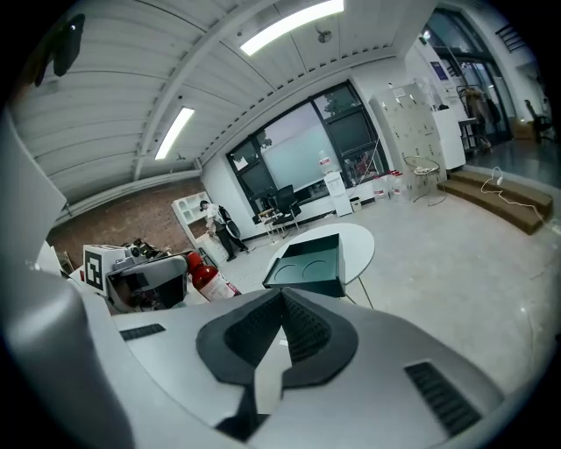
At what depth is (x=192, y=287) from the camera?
2.33 m

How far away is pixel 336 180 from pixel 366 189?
2.318 feet

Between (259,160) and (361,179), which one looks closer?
(361,179)

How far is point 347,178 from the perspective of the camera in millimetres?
2657

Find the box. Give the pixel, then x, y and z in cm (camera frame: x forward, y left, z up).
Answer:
(308,263), at (41.1, -8.4, -13.1)

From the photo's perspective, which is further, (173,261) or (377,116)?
(377,116)

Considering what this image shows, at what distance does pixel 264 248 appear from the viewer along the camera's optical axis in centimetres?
280.6

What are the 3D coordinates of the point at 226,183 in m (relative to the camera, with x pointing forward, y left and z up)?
(3.480, 1.572, 1.090)

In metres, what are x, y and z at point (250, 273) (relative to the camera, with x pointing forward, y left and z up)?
(2.066, 0.532, -0.829)

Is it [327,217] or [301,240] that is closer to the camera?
[301,240]

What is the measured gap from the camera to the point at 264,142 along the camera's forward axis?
119.37 inches

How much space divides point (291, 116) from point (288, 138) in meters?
0.55

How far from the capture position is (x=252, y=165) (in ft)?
10.91

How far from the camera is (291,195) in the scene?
2609 mm

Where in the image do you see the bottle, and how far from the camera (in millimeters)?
(207, 279), 171 millimeters

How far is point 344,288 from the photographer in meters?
0.32

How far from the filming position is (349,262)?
1.382ft

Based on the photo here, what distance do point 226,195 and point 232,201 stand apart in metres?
0.25

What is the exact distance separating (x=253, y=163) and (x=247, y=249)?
7.300 feet
